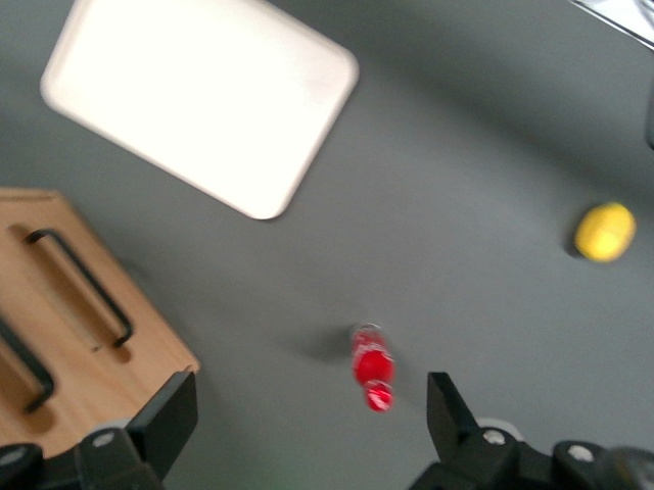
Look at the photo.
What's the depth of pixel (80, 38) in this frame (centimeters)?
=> Maybe 55.0 centimeters.
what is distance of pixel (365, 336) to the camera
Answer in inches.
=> It's 22.5 inches away.
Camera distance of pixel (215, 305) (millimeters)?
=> About 610 millimeters from the camera.
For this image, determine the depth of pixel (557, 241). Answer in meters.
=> Its depth is about 0.598 meters.
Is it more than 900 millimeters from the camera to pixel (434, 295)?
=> no
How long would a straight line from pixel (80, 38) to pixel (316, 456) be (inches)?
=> Approximately 28.6 inches.
